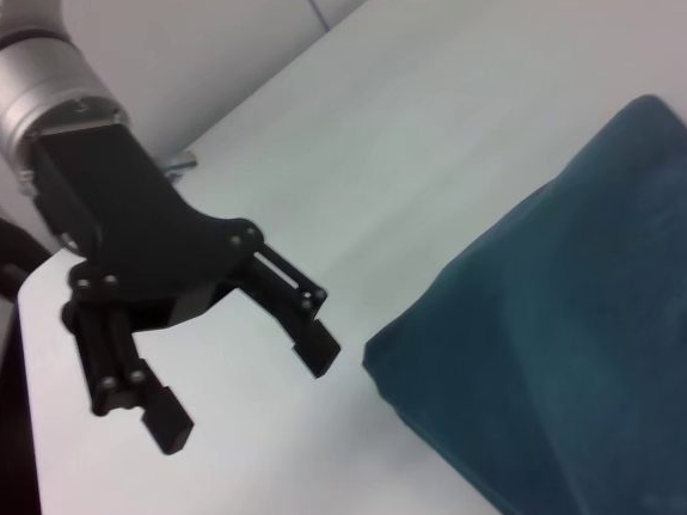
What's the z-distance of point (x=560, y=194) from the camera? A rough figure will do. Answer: 438mm
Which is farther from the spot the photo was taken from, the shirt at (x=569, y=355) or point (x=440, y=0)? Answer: point (x=440, y=0)
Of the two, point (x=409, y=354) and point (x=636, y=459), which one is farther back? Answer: point (x=409, y=354)
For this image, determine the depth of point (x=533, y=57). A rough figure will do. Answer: 553mm
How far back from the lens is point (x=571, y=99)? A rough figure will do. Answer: 495mm
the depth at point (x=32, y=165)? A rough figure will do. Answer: 295mm
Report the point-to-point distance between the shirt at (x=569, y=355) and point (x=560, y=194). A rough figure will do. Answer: 119mm
